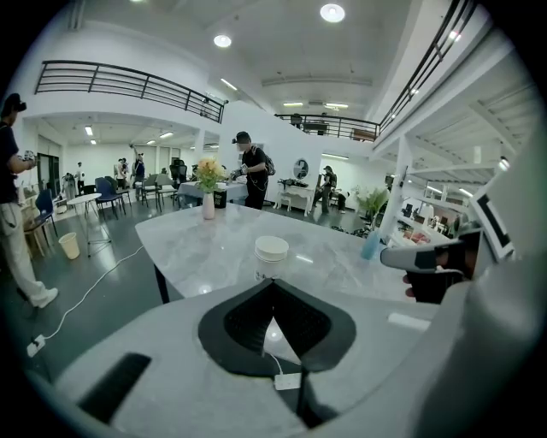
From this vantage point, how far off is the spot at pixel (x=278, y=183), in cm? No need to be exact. roughly 321 cm
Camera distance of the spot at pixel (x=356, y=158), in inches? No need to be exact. roughly 154 in
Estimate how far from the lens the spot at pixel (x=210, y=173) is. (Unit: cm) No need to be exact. roughly 52 cm
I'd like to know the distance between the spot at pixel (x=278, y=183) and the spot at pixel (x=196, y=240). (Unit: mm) roughly 2994 mm
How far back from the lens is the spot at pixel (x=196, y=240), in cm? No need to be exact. roughly 39 cm
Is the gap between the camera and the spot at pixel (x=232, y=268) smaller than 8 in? nope
